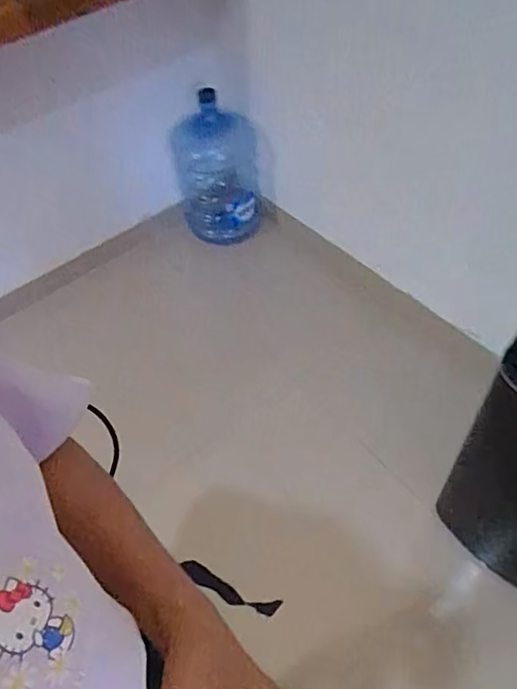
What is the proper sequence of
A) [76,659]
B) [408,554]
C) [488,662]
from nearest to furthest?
[76,659]
[488,662]
[408,554]

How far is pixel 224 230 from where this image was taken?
6.547 ft

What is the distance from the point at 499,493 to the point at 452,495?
108mm

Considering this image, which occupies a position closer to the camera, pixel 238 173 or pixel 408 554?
pixel 408 554

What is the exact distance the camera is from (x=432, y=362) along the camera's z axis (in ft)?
4.226

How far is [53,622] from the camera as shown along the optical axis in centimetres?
19.4

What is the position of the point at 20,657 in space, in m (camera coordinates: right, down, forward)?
(-0.080, 0.105, 0.182)

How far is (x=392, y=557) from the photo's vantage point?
1383mm

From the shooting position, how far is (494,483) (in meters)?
1.063

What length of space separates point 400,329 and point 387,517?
0.485m

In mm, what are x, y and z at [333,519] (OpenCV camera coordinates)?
(199, 466, 1441)

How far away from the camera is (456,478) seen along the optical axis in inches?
44.33

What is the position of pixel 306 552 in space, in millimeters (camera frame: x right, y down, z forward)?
(129, 561, 1465)

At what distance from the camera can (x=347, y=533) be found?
1424mm

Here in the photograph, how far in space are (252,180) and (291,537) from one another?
1.146 metres

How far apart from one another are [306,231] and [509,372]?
1.158m

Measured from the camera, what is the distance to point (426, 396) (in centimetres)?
129.4

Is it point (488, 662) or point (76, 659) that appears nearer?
point (76, 659)

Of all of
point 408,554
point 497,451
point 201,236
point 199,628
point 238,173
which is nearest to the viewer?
point 199,628

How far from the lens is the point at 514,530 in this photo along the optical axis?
3.535 feet

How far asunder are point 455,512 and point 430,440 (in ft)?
0.675

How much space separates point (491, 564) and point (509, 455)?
11.56 inches

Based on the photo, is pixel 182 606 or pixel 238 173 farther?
pixel 238 173
